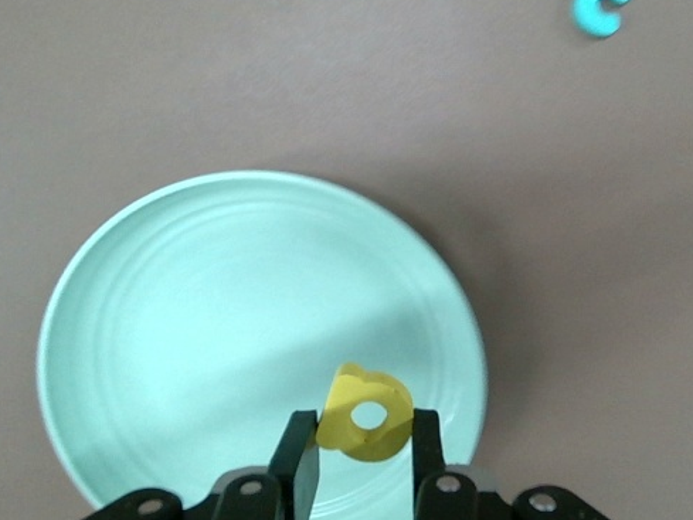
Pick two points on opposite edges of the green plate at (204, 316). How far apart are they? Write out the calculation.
Real size ≈ 18.9 cm
Edge pixels: (39, 364), (466, 299)
Size in the image = sqrt((466 - 39)^2 + (364 - 299)^2) = 432 px
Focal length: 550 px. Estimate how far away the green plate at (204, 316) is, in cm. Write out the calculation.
Distance = focal length * real size / size in the image = 550 * 18.9 / 432 = 24.1 cm
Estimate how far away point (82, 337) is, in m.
0.25
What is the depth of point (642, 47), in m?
0.24
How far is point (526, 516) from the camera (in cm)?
10.5
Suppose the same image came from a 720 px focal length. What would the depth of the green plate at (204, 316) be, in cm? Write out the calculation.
Distance = focal length * real size / size in the image = 720 * 18.9 / 432 = 31.5 cm
